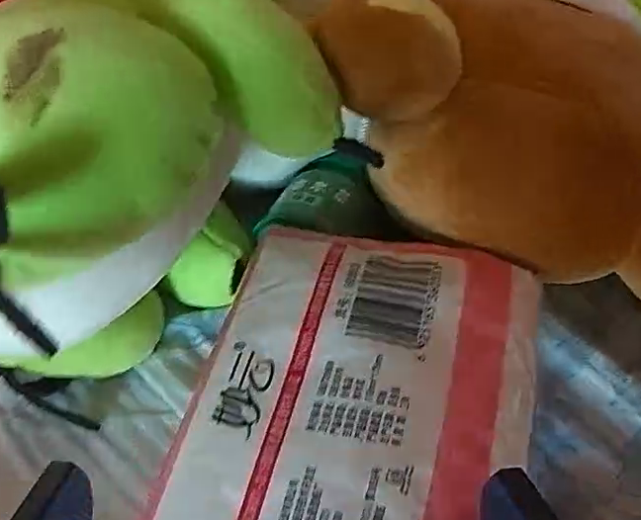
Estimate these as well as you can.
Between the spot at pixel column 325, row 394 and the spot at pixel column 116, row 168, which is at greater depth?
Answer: the spot at pixel column 325, row 394
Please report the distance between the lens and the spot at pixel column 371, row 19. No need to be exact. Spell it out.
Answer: one hundred thirty-three millimetres
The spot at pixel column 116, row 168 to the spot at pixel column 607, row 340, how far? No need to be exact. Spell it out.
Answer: one hundred eighty-one millimetres
